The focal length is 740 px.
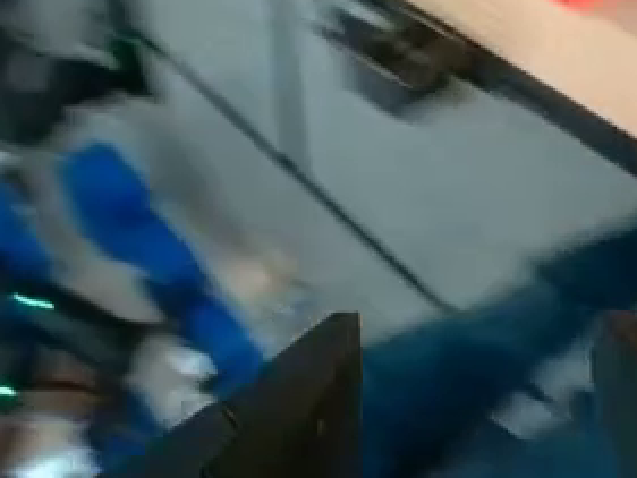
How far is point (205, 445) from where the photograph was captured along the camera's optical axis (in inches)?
2.67

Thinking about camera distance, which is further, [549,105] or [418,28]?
[418,28]

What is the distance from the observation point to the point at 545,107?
335mm

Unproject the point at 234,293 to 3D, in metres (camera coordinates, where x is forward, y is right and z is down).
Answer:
(3.401, -0.368, 0.245)

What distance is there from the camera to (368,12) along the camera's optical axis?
0.403 metres

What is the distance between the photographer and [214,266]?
3499 millimetres

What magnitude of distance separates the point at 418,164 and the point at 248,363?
1.620m

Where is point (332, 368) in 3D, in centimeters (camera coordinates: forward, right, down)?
(8.6, 0.2, 1.5)

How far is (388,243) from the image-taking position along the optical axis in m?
2.300

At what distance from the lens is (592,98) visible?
306mm

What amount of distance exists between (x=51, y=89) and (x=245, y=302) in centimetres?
267.2

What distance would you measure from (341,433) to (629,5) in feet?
0.795

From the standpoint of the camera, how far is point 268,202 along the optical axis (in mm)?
3056

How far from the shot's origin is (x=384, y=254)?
2.392 meters

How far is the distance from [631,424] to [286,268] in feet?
10.495

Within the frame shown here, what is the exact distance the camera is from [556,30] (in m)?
0.304

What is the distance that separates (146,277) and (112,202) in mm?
442

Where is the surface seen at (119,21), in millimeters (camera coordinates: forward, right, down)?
(750, -197, -218)
